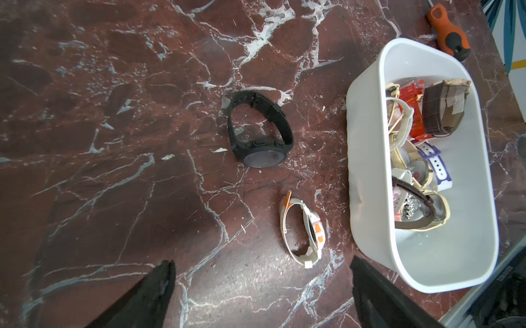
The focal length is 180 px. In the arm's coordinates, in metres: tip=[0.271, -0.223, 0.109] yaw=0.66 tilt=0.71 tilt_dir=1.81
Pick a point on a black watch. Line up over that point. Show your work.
Black watch: at (260, 133)
Spot straight below the gripper: (231, 233)
Gap right in the picture ≈ 0.029 m
Gap up in the picture ≈ 0.100 m
Picture right, in the arm's axes = (cos(yaw), sin(yaw)) = (cos(0.66), sin(0.66)) = (0.790, 0.613)
Picture up, in the arm's axes = (-sin(yaw), cos(yaw)) = (-0.613, 0.790)
Move = gap right × picture right + gap up × picture up = 0.029 × (0.790, 0.613) + 0.100 × (-0.613, 0.790) = (-0.038, 0.097) m
New position = tip + move = (0.271, -0.223) + (-0.038, 0.097) = (0.233, -0.126) m
Length of the move = √((-0.038)² + 0.097²) = 0.104 m
Lined up before moving (within 0.02 m)? 0.104 ≥ 0.02, so no
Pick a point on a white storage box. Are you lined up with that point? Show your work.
White storage box: at (366, 170)
Spot straight below the gripper: (231, 233)
Gap right in the picture ≈ 0.136 m
Gap up in the picture ≈ 0.059 m
Picture right, in the arm's axes = (cos(yaw), sin(yaw)) = (cos(0.66), sin(0.66)) = (0.790, 0.613)
Picture up, in the arm's axes = (-sin(yaw), cos(yaw)) = (-0.613, 0.790)
Move = gap right × picture right + gap up × picture up = 0.136 × (0.790, 0.613) + 0.059 × (-0.613, 0.790) = (0.071, 0.130) m
New position = tip + move = (0.271, -0.223) + (0.071, 0.130) = (0.342, -0.093) m
Length of the move = √(0.071² + 0.130²) = 0.148 m
Lined up (within 0.02 m)? 0.148 ≥ 0.02, so no
